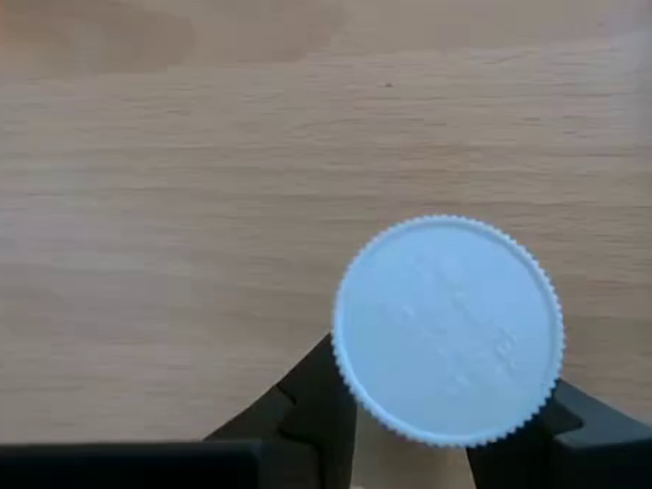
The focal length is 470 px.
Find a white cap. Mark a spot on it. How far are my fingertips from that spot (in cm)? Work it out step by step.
Where the fingertips would meet: at (408, 341), depth ≈ 10.9 cm
White cap: at (448, 332), depth ≈ 5.4 cm
Forward = object depth - fingertip depth = 5.4 - 10.9 = -5.5 cm
Right of the fingertips ≈ -0.1 cm
Down from the fingertips ≈ -1.0 cm
Straight-line distance = √(forward² + right² + down²) = √((-5.5)² + (-0.1)² + (-1.0)²) = 5.6 cm
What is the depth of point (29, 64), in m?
0.154
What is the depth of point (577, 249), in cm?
11.6
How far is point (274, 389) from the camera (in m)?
0.072
